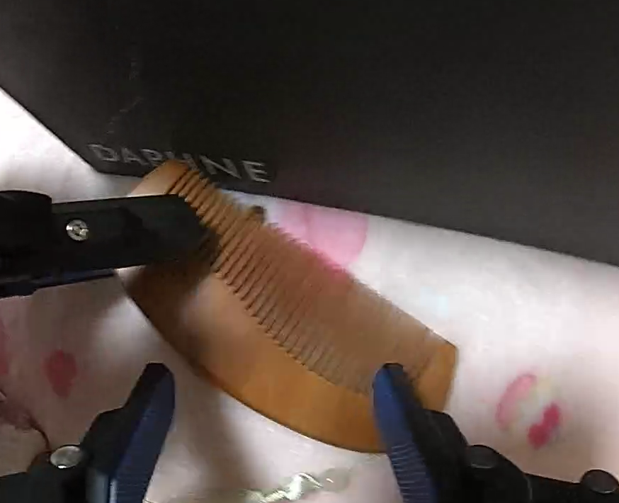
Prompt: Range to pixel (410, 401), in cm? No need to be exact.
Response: about 9 centimeters

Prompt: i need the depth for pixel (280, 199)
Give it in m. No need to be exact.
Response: about 0.13 meters

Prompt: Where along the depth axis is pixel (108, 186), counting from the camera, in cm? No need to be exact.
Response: about 14 centimeters

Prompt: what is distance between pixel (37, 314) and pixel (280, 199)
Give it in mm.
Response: about 92 millimeters

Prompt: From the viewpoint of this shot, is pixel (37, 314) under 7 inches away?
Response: yes

